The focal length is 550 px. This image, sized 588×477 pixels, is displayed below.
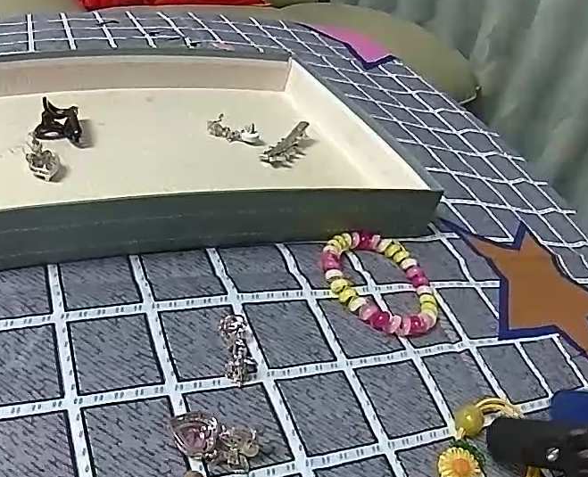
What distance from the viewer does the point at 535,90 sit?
0.975 m

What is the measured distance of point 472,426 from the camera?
227 millimetres

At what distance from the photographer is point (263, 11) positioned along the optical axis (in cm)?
114.7

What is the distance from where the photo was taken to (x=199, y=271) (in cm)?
26.2

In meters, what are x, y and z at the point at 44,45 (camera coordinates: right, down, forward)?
(-0.223, -0.197, 0.470)

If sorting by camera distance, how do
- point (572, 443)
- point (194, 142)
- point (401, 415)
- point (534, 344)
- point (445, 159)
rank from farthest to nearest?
1. point (445, 159)
2. point (194, 142)
3. point (534, 344)
4. point (401, 415)
5. point (572, 443)

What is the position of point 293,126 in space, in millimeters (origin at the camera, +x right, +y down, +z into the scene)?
(2, -87, 423)

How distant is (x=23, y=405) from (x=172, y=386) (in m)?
0.058

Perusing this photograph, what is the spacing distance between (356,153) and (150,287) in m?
0.214

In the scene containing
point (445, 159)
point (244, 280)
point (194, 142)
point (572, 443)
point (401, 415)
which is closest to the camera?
point (572, 443)

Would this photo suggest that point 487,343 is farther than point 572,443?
Yes

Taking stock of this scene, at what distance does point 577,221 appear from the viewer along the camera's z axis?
1.562 ft

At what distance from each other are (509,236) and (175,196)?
262 millimetres

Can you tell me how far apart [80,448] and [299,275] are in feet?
0.466

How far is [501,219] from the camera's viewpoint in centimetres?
41.3

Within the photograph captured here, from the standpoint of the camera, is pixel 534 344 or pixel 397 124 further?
pixel 397 124

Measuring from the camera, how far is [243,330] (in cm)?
23.8

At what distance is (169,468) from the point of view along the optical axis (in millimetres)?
175

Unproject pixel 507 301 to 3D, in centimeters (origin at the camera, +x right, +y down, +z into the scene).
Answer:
(13.3, 3.2, 32.4)

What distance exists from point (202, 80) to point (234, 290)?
248 mm

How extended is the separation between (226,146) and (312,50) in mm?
327

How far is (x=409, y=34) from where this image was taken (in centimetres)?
110.1

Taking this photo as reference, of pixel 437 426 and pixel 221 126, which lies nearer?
pixel 437 426
